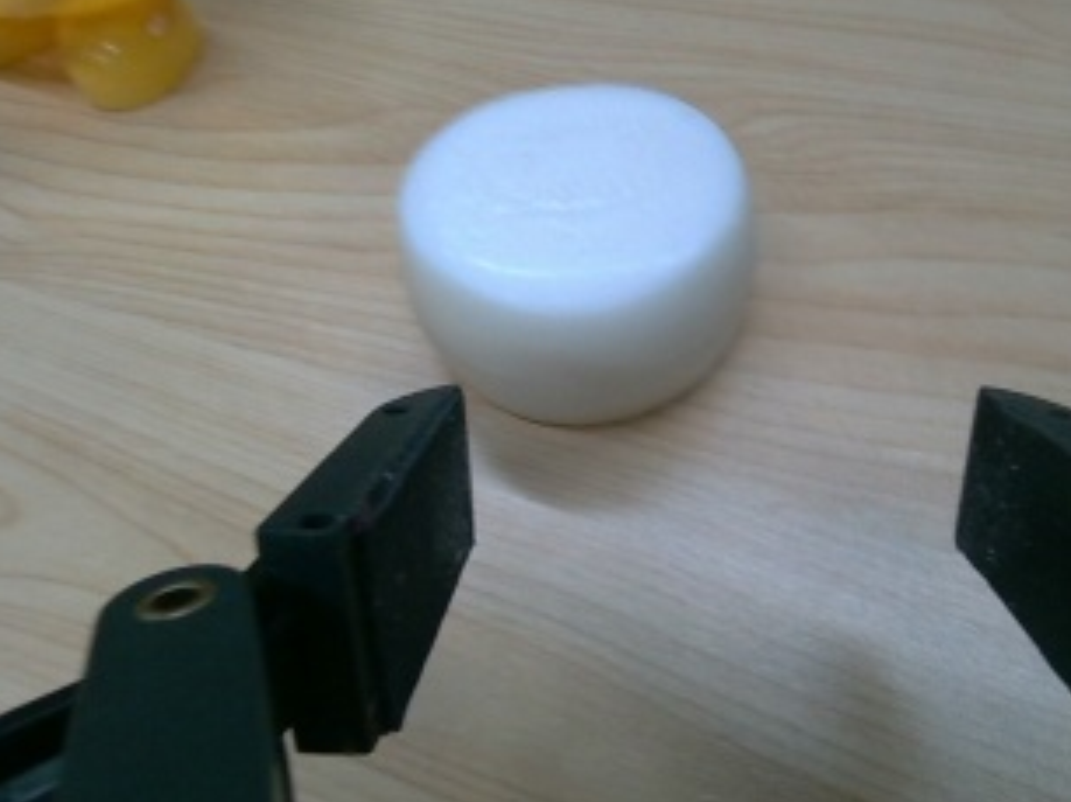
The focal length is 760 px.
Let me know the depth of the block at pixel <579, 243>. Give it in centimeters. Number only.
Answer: 12.5
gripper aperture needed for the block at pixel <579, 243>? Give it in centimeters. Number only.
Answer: 6.1
